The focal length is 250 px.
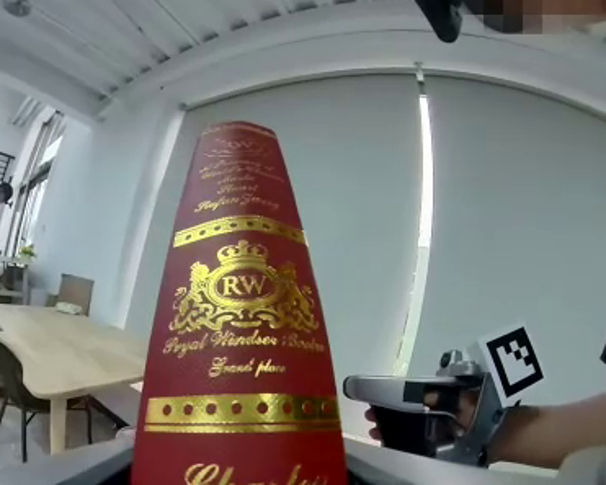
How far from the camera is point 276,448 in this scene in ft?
0.176

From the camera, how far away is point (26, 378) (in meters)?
0.319

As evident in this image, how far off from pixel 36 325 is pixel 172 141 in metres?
1.674

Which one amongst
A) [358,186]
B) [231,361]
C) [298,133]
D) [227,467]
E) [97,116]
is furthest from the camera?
[97,116]

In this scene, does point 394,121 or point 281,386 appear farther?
point 394,121

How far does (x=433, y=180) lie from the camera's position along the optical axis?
1.259 metres

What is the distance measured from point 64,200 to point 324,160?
104.15 inches

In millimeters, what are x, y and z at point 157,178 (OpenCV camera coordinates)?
(-1062, -544, 1713)

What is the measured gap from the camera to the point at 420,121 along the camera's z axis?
1373 millimetres

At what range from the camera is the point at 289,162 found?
1502 millimetres

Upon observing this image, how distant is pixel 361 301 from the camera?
119.1cm

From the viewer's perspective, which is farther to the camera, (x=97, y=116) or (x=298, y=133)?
(x=97, y=116)

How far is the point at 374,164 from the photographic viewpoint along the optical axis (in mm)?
1370

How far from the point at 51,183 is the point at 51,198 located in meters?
0.281

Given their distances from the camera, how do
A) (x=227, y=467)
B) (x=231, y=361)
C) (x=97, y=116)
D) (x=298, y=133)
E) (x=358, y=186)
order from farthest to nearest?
(x=97, y=116), (x=298, y=133), (x=358, y=186), (x=231, y=361), (x=227, y=467)

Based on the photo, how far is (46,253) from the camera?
72.21 inches

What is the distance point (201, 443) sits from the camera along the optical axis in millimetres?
50

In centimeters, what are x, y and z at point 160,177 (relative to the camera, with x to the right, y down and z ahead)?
(-104.8, -56.0, 174.0)

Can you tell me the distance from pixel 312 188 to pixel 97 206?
175.4 cm

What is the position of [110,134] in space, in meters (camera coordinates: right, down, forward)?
(-1.722, -1.169, 1.932)

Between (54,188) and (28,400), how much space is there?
9.298 feet

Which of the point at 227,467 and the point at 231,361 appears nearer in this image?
the point at 227,467

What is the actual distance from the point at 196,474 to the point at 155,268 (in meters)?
1.738
